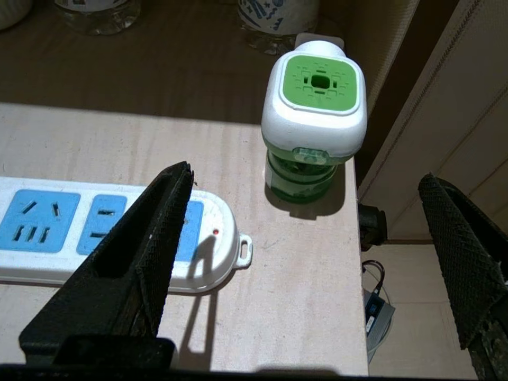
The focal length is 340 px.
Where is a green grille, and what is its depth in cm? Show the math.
Pixel: (319, 78)
Edges: (283, 77), (356, 89)
Apparent size = sqrt((356 - 283)^2 + (89 - 77)^2) = 74 px
True size: about 3.7 cm
Distance from the camera = focal length * true size / apparent size = 340 * 3.7 / 74 = 17.0 cm
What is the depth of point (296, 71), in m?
0.17
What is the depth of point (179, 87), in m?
0.29
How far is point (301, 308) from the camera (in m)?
0.20
